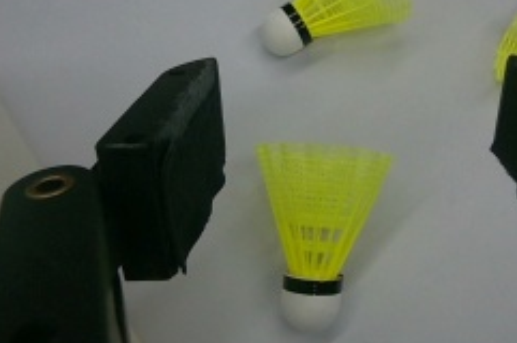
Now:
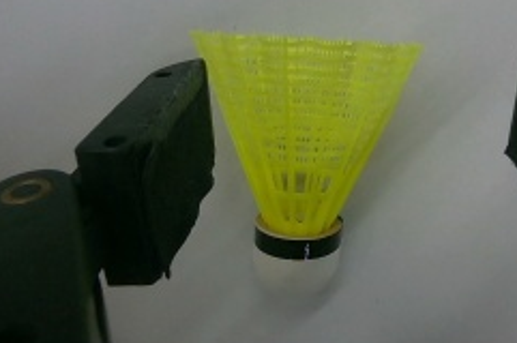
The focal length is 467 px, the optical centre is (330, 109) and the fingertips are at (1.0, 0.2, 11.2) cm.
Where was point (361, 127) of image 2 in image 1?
[360, 202]
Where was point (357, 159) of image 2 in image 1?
[356, 228]
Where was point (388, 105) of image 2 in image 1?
[376, 190]
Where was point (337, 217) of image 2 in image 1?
[341, 270]
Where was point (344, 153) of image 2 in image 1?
[348, 218]
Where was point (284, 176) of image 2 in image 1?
[307, 232]
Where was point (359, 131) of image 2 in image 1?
[358, 204]
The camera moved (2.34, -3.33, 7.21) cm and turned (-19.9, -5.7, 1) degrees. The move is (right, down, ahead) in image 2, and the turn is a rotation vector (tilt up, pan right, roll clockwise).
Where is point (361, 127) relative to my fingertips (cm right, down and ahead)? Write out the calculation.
Match in image 1: (360, 202)
Lens distortion: small
With the camera's turn undone = (360, 202) rotated by (19.9, 5.7, -1) degrees = (407, 37)
Disparity in y = 37 - 127 = -90 px
Pixels from centre = 37 - 109 = -72 px
Depth = (focal length · move down - pixels from centre · move ahead) / disparity = (467 · (-3.33) - (-72) · 7.21) / (-90) = (-1555.11 - (-519.12)) / (-90) = -1035.99 / (-90) = 11.5 cm
Right of the camera = (x - centre x) · depth / focal length = (361 - 330) · 11.5 / 467 = 0.8 cm
Down from the camera = (y - centre y) · depth / focal length = (127 - 109) · 11.5 / 467 = 0.4 cm
Offset = (right, down, depth) - fingertips = (0.8, 0.4, 11.5) - (1.0, 0.2, 11.2) = (-0.2, 0.2, 0.3) cm
If I closed now, would that point be between the fingertips? yes
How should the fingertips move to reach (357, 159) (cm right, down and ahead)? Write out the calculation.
Match in image 1: (356, 228)
Lens distortion: small
With the camera's turn undone = (356, 228) rotated by (19.9, 5.7, -1) degrees = (403, 63)
Disparity in y = 63 - 159 = -96 px
Pixels from centre = 63 - 109 = -46 px
Depth = (focal length · move down - pixels from centre · move ahead) / disparity = (467 · (-3.33) - (-46) · 7.21) / (-96) = (-1555.11 - (-331.66)) / (-96) = -1223.45 / (-96) = 12.7 cm
Right of the camera = (x - centre x) · depth / focal length = (357 - 330) · 12.7 / 467 = 0.7 cm
Down from the camera = (y - centre y) · depth / focal length = (159 - 109) · 12.7 / 467 = 1.4 cm
Offset = (right, down, depth) - fingertips = (0.7, 1.4, 12.7) - (1.0, 0.2, 11.2) = (-0.3, 1.2, 1.5) cm
If I closed now, would that point be between the fingertips? maybe
